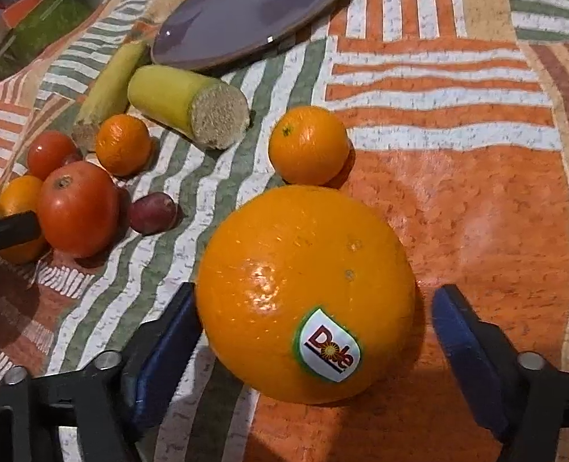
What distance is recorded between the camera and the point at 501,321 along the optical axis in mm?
102

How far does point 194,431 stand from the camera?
104mm

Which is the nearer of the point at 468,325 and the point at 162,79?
the point at 468,325

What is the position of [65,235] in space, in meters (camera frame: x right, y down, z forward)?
(-0.111, 0.005, 0.153)

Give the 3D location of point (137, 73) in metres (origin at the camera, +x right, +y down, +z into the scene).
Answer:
(-0.108, -0.109, 0.218)

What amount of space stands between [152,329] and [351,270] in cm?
5.6

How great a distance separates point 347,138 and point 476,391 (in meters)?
0.105

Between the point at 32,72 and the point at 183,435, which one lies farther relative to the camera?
the point at 32,72

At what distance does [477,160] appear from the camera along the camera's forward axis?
0.125m

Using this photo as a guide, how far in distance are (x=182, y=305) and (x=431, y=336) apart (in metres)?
0.082

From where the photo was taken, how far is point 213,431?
0.104m

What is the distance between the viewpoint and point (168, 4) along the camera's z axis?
33.4cm

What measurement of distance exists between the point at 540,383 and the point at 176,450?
0.366ft

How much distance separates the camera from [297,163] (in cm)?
13.7

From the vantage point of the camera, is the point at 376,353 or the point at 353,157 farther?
the point at 353,157

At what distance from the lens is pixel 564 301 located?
95 millimetres

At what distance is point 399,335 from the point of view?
90 mm
